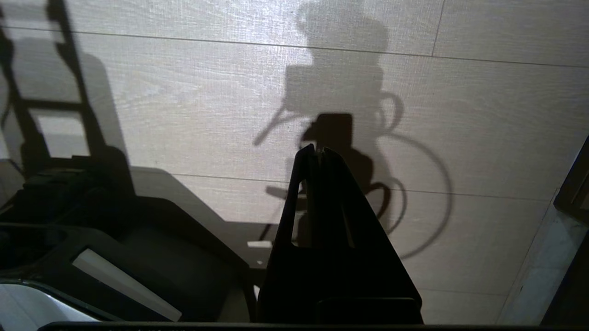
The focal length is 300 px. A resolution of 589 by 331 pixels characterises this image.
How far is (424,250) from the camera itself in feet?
1.66

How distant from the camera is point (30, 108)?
1.379 feet

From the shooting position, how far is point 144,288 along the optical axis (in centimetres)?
29.6

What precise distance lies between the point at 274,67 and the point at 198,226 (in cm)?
28.6

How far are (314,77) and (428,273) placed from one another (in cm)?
39.4

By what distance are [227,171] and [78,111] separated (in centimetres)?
22.5

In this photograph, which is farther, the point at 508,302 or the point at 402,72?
the point at 508,302

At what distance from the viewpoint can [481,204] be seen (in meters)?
0.47

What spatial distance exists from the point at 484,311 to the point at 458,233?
0.20 m

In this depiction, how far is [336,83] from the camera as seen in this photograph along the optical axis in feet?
1.31

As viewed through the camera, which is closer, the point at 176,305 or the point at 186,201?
the point at 176,305

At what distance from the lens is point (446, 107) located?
1.339 ft

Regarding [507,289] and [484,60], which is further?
[507,289]

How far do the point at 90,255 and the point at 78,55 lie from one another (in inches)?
10.83

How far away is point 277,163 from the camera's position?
446 mm

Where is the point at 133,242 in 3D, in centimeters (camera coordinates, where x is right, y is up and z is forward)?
(-22.4, -10.5, 40.7)

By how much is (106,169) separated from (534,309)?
794 millimetres

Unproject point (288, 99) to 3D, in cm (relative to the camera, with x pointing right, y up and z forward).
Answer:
(-1.1, 9.1, 40.8)

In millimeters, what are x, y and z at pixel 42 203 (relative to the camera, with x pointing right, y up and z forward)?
(-304, -45, 352)

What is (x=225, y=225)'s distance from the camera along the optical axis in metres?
0.49

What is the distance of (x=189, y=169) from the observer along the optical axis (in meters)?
0.45
